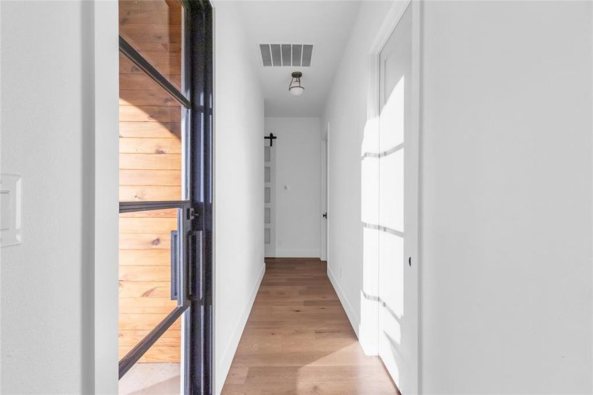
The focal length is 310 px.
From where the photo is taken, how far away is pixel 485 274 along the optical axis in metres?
0.88

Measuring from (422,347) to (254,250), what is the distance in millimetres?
2415

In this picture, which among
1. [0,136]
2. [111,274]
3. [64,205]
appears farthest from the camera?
[111,274]

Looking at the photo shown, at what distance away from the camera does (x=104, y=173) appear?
65cm

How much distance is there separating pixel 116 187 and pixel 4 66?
12.0 inches

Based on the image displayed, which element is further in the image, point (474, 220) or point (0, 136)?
point (474, 220)

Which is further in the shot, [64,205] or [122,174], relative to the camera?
[122,174]

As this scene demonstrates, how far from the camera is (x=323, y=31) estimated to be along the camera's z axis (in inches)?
109

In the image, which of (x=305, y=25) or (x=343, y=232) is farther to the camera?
(x=343, y=232)

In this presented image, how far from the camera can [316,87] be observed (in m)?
4.10

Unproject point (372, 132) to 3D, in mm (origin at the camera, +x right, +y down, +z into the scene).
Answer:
(535, -455, 2172)

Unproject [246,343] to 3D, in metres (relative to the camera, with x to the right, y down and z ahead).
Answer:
(-0.38, 1.10, 2.33)

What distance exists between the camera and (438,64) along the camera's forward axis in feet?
3.69

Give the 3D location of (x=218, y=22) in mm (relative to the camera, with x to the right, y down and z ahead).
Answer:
(-437, -974, 1727)

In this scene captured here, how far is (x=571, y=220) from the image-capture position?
2.01ft

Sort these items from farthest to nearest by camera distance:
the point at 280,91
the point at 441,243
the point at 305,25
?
the point at 280,91 > the point at 305,25 > the point at 441,243

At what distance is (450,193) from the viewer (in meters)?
1.05

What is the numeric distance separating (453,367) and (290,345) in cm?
149

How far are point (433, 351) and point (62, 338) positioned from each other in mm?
1162

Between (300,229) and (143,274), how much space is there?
4.59 metres

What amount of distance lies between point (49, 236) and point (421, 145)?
4.02 ft

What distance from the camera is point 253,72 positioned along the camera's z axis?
328 cm

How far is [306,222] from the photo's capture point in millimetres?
5613
